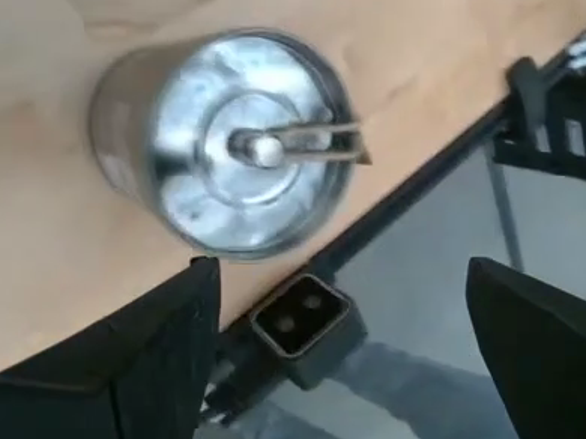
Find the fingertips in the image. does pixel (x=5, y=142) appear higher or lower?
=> Higher
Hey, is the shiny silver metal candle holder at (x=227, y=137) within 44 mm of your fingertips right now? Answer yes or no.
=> No
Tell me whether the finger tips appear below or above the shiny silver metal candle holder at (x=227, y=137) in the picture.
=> Below
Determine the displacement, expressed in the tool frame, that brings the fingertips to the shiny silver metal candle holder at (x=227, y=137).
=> Left 35 mm, up 21 mm and forward 55 mm
